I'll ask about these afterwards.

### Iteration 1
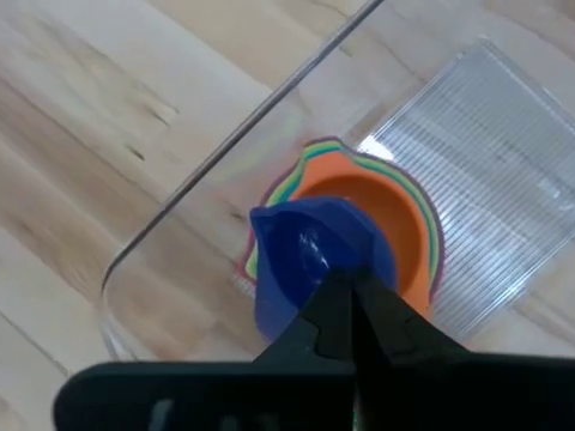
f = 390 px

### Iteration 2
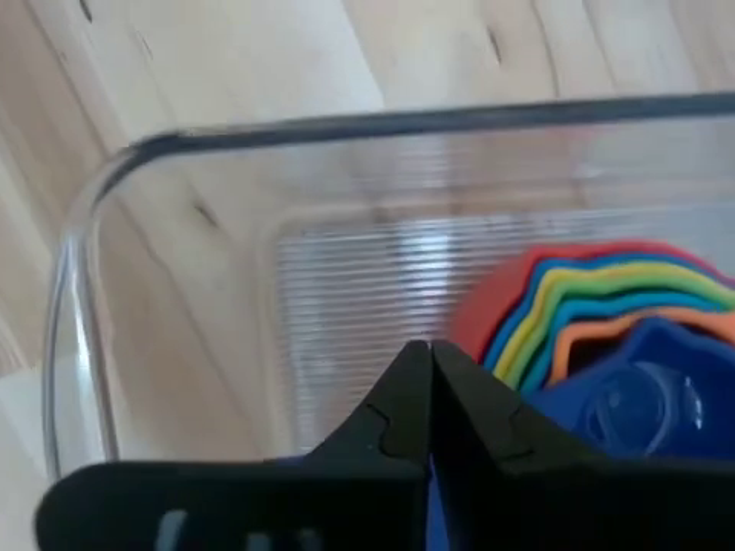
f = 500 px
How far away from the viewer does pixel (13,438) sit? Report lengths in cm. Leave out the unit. 18.5
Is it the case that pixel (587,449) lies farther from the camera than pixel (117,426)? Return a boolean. false
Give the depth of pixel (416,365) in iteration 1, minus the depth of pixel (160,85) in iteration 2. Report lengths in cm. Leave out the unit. -11.9
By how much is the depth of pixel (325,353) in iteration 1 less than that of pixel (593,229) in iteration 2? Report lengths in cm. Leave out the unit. 12.3
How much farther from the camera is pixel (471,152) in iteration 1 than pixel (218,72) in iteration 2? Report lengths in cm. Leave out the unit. 4.1
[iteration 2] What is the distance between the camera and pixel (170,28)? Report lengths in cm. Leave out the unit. 17.2
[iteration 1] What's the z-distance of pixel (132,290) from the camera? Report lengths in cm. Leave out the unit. 24.6
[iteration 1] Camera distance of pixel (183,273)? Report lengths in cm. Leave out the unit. 24.1
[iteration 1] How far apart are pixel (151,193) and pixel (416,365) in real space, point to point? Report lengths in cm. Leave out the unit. 22.2
